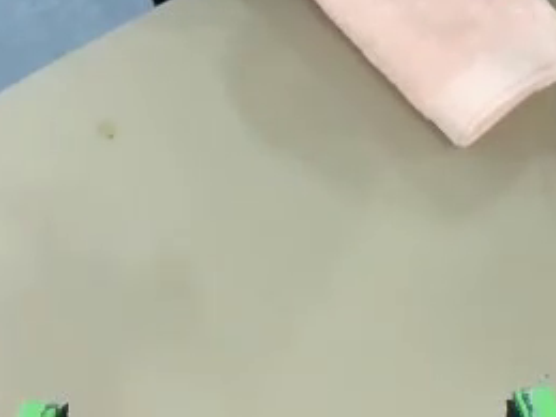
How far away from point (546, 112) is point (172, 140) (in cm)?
37.7

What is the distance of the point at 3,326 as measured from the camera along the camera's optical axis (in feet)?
2.16

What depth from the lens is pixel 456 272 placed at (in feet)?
2.26

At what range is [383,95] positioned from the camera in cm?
75.7

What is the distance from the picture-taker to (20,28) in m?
1.84

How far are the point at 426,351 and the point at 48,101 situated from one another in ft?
1.43

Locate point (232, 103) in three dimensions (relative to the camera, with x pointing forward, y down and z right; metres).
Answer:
(0.748, -0.102, -0.045)

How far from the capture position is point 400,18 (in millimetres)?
719

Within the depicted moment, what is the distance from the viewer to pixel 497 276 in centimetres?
68.9

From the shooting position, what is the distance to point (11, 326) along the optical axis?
0.66m

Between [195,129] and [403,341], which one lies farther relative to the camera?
[195,129]

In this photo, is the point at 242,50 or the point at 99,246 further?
the point at 242,50

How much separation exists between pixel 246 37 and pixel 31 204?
0.27 metres

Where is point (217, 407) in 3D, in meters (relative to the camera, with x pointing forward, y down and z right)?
(0.639, 0.168, -0.052)

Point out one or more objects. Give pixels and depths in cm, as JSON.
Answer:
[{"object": "towel", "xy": [443, 33], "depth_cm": 71.4}]

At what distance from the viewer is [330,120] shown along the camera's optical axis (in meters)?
0.74

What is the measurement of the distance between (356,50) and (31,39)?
128.7 centimetres

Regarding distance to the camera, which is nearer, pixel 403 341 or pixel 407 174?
pixel 403 341
